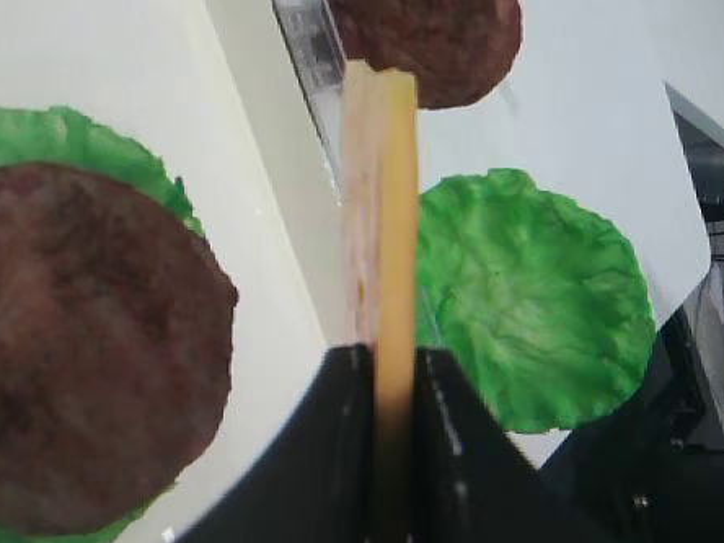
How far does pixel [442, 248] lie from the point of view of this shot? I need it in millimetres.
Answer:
roughly 333 mm
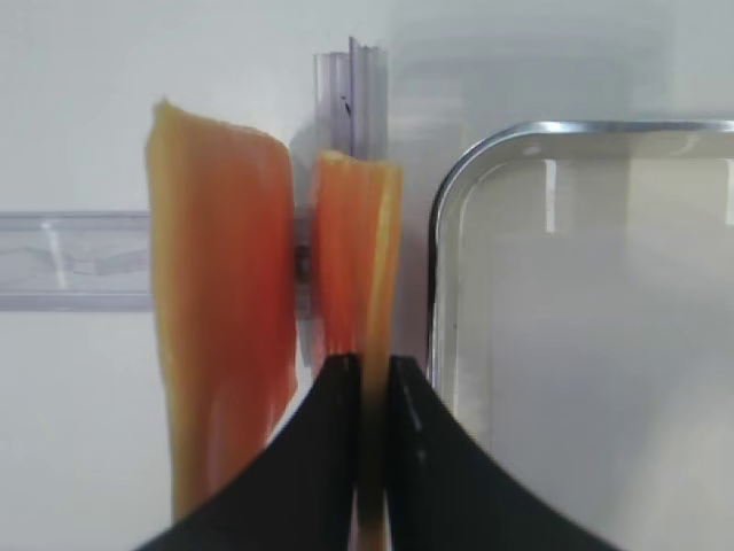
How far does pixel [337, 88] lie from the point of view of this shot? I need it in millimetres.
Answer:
roughly 175 mm
